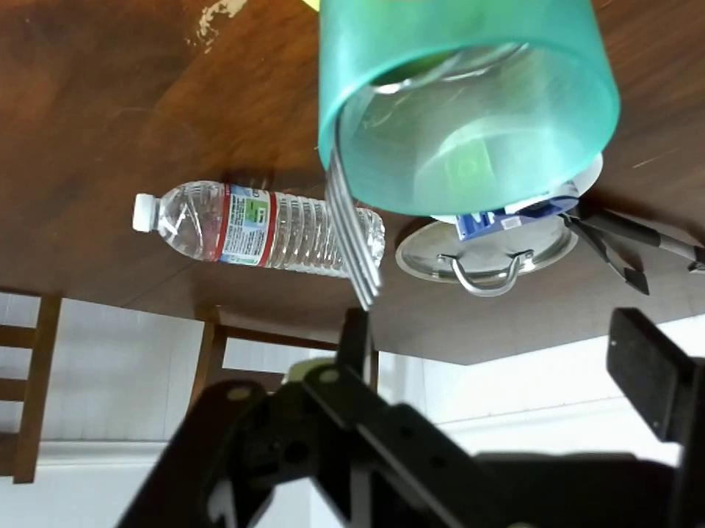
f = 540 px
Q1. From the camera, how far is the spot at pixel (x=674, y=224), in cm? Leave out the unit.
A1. 52.3

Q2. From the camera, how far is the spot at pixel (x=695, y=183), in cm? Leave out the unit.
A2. 44.6

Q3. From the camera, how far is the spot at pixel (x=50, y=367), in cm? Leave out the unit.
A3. 109.6

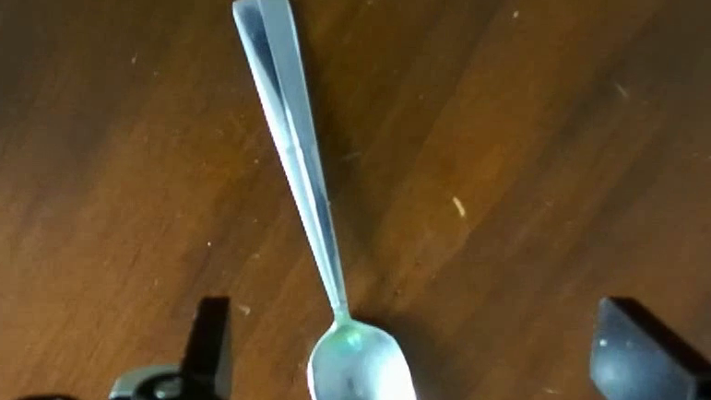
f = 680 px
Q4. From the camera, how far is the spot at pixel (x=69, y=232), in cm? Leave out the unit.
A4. 20.6

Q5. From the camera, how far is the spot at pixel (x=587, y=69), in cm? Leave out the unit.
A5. 22.2

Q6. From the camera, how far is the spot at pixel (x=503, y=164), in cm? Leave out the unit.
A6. 22.5

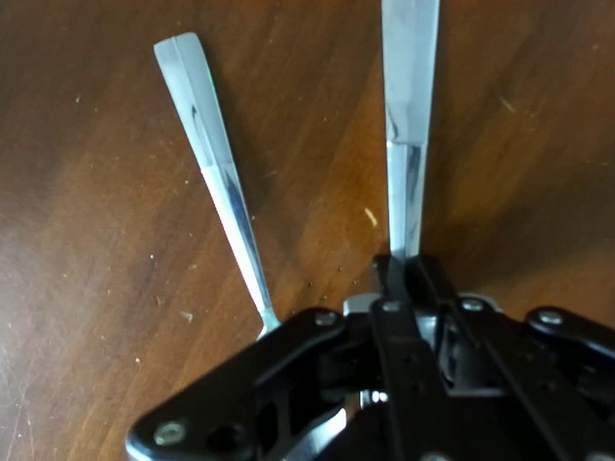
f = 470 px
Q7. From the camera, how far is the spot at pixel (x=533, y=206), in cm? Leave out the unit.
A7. 16.8

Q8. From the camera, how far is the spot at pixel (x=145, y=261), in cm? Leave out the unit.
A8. 17.7

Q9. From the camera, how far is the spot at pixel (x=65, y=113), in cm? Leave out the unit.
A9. 17.0

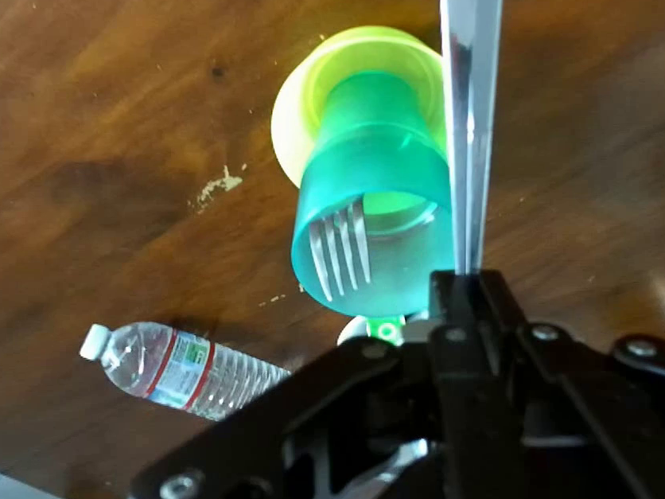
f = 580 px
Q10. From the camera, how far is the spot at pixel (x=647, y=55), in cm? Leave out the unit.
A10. 35.3

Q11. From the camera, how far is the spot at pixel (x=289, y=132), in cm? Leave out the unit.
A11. 34.4

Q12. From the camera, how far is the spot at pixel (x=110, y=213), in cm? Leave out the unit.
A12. 44.6

